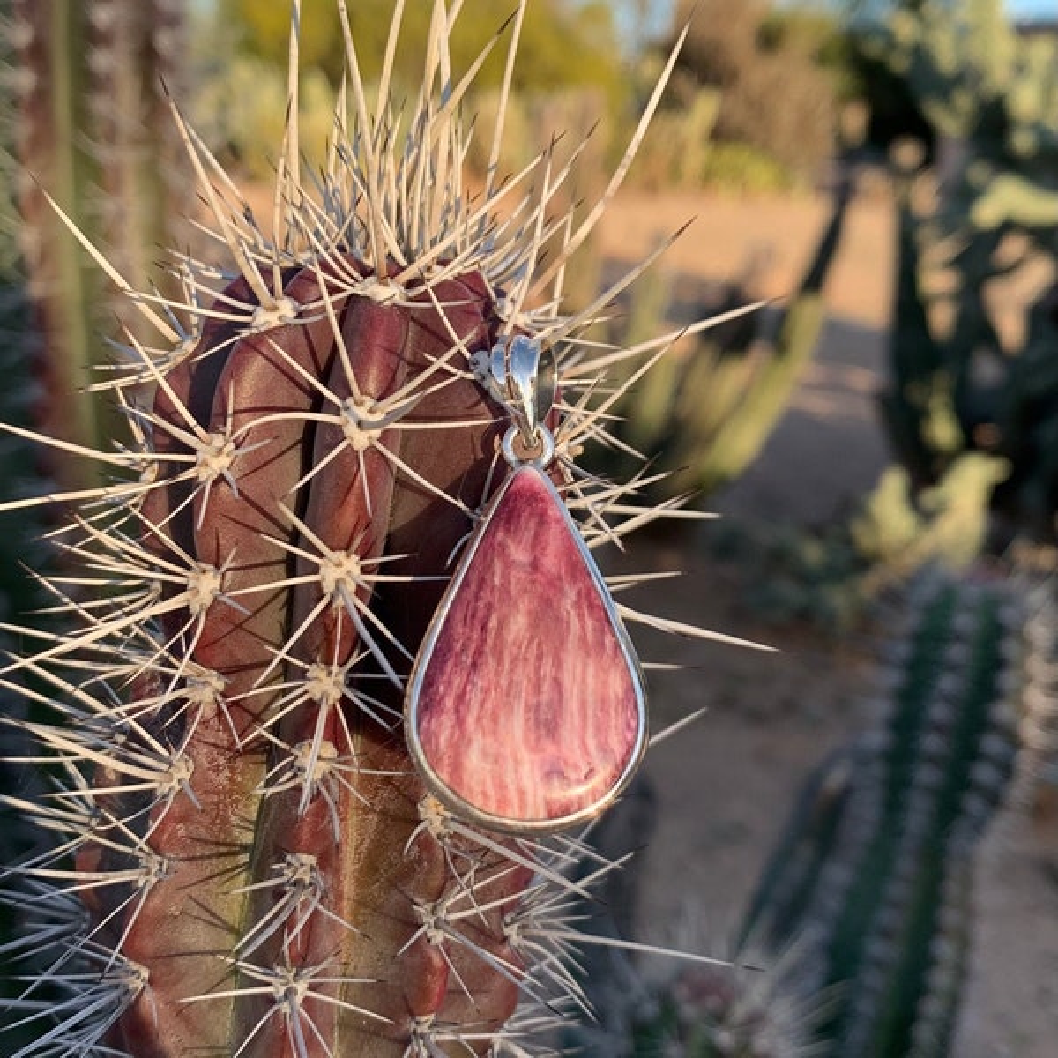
Ignore everything else; how wide is the pendant near x=526, y=656? A rough figure will do. About 24 mm
Measure the pendant near x=526, y=656 for me, longest side. A rough figure will do. About 55 mm
Please report the distance between the lens and the pendant near x=526, y=656. A rough figure will do. About 193 mm
